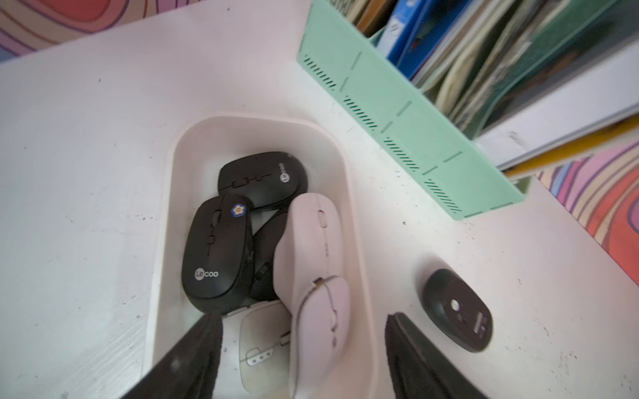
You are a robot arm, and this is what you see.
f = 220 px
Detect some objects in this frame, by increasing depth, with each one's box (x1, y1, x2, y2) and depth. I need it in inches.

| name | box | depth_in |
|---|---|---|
| white computer mouse | [289, 276, 350, 399] | 6.4 |
| white computer mouse | [212, 301, 292, 399] | 7.2 |
| black computer mouse | [182, 194, 253, 314] | 7.3 |
| white computer mouse | [273, 193, 343, 314] | 7.6 |
| black computer mouse | [249, 209, 288, 301] | 8.6 |
| black computer mouse | [218, 152, 308, 211] | 9.3 |
| black computer mouse | [421, 269, 493, 352] | 9.8 |
| blue folder | [397, 0, 474, 79] | 11.3 |
| green plastic file holder | [298, 0, 524, 220] | 11.5 |

